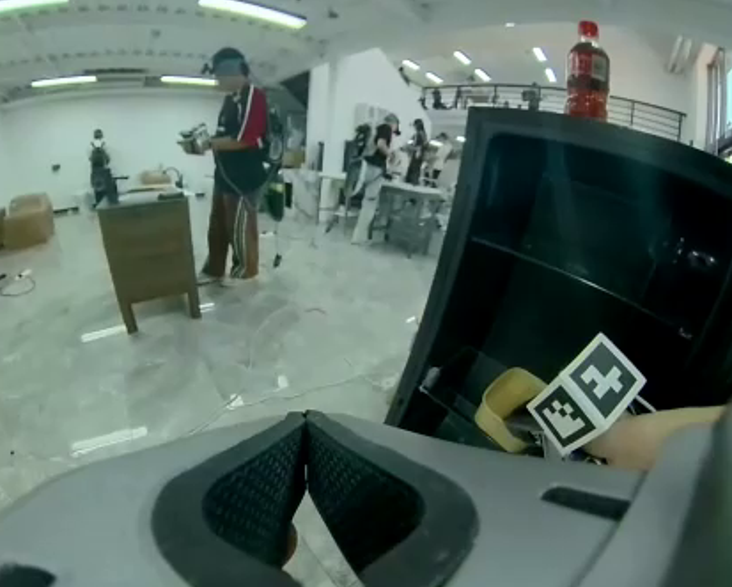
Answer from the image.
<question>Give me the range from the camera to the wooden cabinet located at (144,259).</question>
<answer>1035mm</answer>
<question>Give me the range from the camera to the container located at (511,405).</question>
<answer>478mm</answer>
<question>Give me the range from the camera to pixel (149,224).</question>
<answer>991mm</answer>
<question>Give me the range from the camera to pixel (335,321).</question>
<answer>1678mm</answer>
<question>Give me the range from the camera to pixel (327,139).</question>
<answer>3587mm</answer>
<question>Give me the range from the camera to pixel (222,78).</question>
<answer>1148mm</answer>
